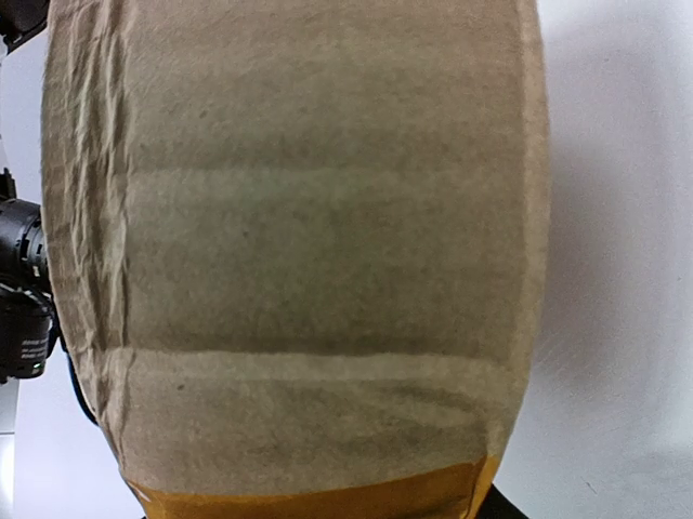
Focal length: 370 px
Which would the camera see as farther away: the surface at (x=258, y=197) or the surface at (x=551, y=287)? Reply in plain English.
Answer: The surface at (x=551, y=287) lies farther out.
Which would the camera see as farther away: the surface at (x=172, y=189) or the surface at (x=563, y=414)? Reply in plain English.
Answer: The surface at (x=563, y=414) lies farther out.
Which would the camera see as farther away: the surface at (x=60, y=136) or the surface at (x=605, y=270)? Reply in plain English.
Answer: The surface at (x=605, y=270) lies farther out.
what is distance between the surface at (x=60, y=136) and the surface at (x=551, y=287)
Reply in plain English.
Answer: Around 0.153 meters, point to point.
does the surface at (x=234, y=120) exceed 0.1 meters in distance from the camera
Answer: No.
